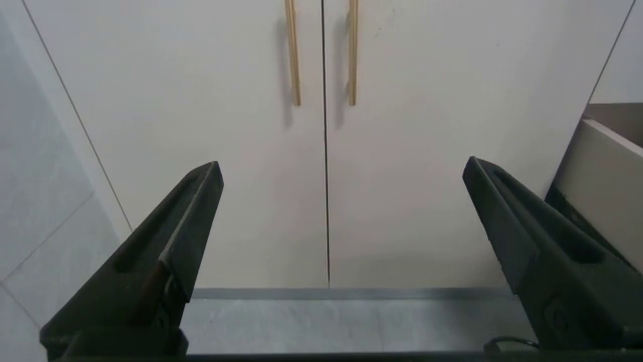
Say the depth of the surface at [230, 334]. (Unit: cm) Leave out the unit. 77.2
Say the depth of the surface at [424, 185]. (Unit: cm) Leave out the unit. 59.0
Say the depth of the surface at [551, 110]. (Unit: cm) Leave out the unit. 50.7
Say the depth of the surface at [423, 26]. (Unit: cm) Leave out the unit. 44.0
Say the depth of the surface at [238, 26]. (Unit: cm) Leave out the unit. 44.3
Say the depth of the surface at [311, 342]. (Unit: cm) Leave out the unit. 75.9
